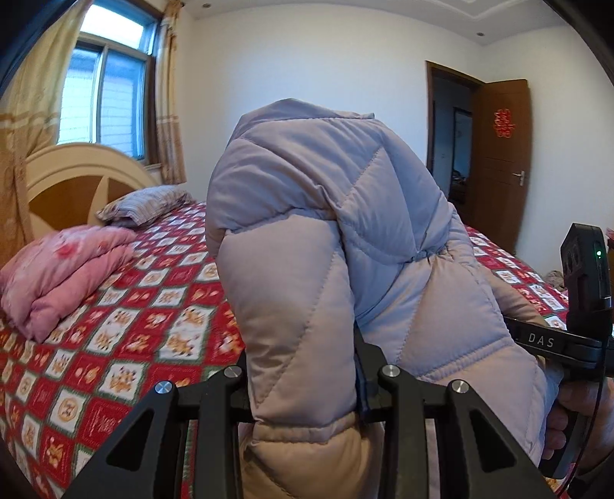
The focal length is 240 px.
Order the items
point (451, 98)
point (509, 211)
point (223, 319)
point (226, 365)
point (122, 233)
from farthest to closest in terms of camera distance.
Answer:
point (451, 98), point (509, 211), point (122, 233), point (223, 319), point (226, 365)

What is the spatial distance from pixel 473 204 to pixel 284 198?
10.283 feet

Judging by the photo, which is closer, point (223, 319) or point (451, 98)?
point (223, 319)

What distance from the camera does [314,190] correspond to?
0.310 ft

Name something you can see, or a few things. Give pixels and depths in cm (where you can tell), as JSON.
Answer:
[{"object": "bed", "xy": [127, 326], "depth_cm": 37.1}, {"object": "window", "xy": [104, 100]}, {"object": "open door", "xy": [499, 165], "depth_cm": 176.8}, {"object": "striped pillow", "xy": [146, 204], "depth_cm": 98.9}, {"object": "folded pink blanket", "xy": [58, 269]}, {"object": "large puffy quilted jacket", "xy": [330, 246]}]

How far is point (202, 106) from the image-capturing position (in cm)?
168.8

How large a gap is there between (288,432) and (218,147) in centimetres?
234.1

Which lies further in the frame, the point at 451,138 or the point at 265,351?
the point at 451,138

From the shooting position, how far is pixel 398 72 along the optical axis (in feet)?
5.539

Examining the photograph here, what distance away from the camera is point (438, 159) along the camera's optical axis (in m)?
3.493

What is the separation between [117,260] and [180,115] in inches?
72.90

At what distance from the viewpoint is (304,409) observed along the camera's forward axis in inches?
2.47

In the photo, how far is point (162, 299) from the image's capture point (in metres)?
0.471

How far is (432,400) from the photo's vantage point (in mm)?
61

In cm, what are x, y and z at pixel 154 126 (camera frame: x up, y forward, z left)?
(110.9, 136.1, 124.5)

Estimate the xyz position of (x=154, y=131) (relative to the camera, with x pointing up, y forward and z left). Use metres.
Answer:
(1.077, 1.376, 1.254)

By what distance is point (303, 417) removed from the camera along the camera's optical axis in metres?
0.062

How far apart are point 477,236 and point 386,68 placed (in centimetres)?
202.5
